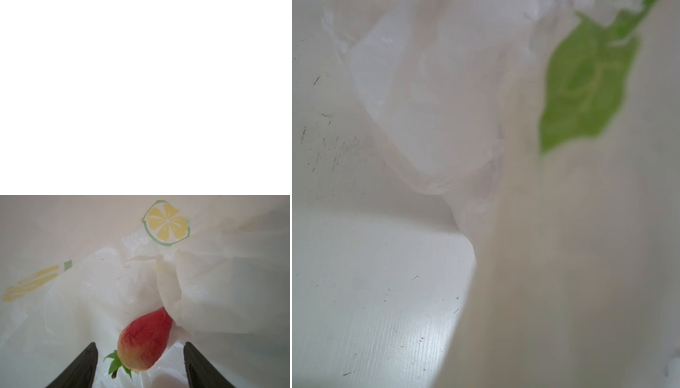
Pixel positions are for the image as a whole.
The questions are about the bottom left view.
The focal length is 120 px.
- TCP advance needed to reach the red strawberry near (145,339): 0.016 m.
